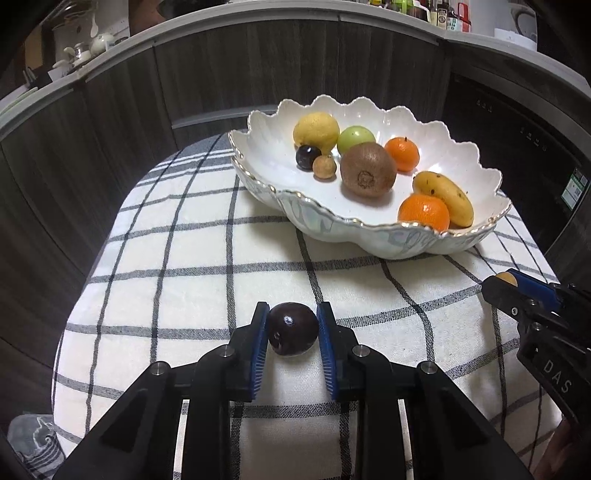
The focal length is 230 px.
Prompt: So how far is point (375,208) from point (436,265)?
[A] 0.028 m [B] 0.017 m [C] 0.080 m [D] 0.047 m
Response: [C]

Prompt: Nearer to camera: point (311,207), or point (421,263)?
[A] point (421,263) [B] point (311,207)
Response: [B]

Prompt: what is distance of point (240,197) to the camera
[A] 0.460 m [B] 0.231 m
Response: [B]

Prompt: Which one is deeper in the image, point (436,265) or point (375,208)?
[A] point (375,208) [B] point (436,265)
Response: [A]

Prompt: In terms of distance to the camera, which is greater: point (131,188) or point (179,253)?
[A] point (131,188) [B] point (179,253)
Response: [A]

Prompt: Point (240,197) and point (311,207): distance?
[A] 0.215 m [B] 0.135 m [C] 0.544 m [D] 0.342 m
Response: [B]

